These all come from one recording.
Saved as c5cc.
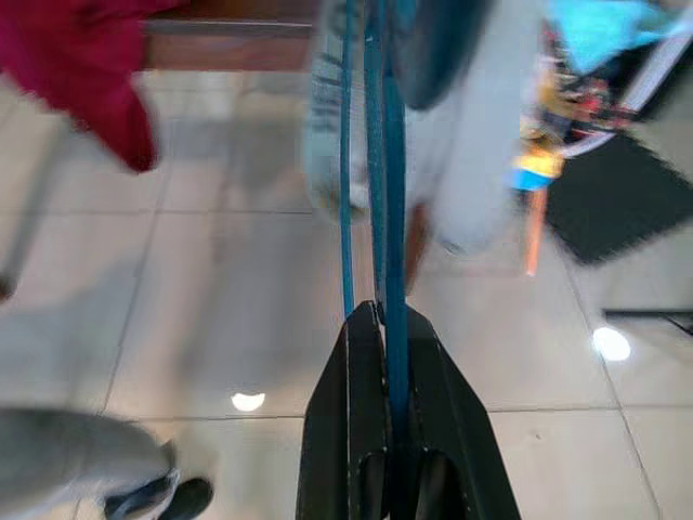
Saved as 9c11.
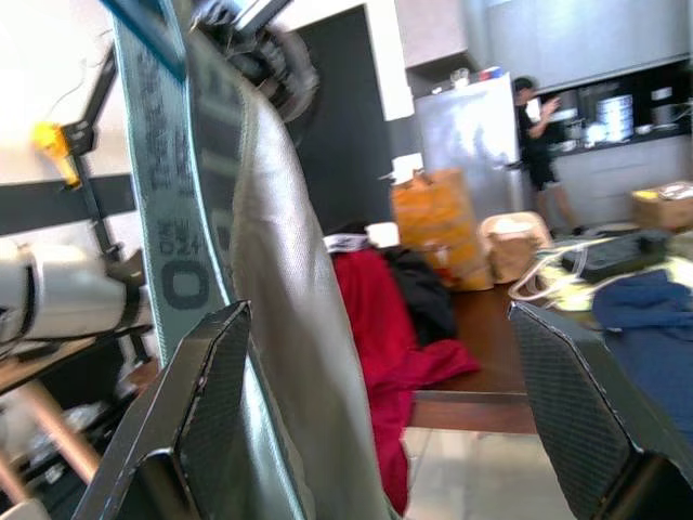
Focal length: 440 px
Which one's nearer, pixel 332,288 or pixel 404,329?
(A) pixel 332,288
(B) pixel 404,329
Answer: A
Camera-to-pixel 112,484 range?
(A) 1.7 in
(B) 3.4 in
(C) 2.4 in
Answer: C
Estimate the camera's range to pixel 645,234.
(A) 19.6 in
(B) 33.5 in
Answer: B
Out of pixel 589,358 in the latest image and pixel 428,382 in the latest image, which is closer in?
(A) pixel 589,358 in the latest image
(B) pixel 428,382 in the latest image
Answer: A
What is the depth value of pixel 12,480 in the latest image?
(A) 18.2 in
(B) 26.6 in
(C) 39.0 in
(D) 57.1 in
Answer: C
